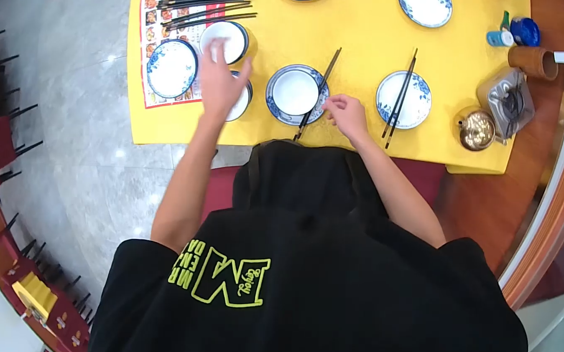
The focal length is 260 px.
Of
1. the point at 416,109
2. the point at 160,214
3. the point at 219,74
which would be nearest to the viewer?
the point at 160,214

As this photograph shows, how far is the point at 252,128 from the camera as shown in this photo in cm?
71.7

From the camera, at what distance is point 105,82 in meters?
1.514

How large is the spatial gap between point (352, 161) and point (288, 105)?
0.216 m

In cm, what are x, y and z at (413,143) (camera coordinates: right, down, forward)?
(37.6, -10.1, 67.0)

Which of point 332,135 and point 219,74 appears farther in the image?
point 332,135

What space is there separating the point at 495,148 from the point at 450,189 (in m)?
0.454

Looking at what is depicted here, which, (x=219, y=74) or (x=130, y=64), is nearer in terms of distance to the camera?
(x=219, y=74)

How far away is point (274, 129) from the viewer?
2.295ft

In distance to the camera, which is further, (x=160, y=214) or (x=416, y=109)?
(x=416, y=109)

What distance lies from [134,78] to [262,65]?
0.429m

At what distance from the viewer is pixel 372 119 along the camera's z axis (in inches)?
25.75

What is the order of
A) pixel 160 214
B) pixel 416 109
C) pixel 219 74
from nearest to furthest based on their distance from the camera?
pixel 160 214, pixel 219 74, pixel 416 109

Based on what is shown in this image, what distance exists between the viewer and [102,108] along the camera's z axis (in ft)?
5.275

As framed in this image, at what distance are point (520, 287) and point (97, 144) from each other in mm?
2719

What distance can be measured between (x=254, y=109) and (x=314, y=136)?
0.599 feet

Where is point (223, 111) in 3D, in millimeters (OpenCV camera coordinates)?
(-108, -119, 455)

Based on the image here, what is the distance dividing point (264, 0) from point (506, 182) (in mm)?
964

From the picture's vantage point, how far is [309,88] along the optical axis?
59.7cm

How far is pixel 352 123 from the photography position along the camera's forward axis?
52.5 centimetres

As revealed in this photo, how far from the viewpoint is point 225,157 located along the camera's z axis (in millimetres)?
1558

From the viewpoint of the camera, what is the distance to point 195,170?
1.376ft

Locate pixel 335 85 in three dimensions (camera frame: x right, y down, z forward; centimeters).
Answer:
(13.8, -24.4, 64.2)
